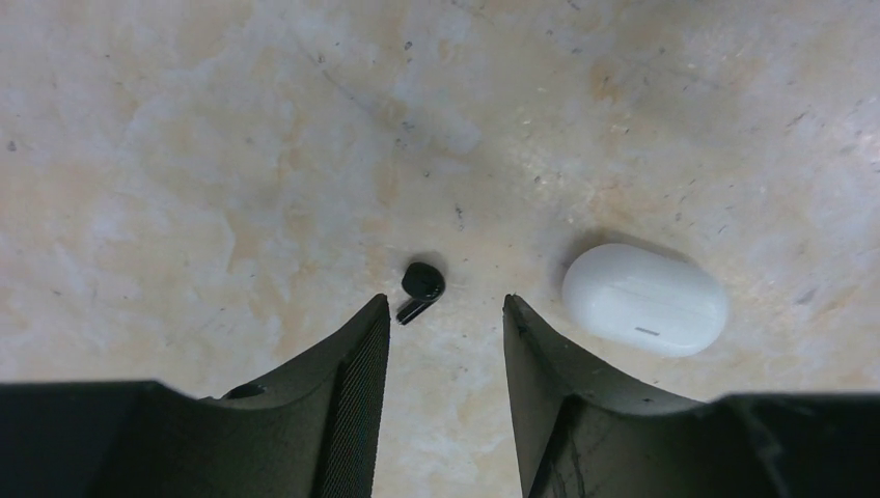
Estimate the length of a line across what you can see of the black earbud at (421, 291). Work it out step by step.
True size ≈ 2.2 cm
Edges: (418, 314), (426, 264)
Size in the image = √((426 − 418)² + (314 − 264)²) = 51 px
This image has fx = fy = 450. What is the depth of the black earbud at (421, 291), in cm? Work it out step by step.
Distance = focal length × true size / size in the image = 450 × 2.2 / 51 = 19.4 cm
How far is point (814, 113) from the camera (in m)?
0.17
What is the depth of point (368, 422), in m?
0.11
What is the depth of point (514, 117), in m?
0.17
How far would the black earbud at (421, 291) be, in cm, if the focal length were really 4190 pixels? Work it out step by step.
Distance = focal length × true size / size in the image = 4190 × 2.2 / 51 = 180.7 cm
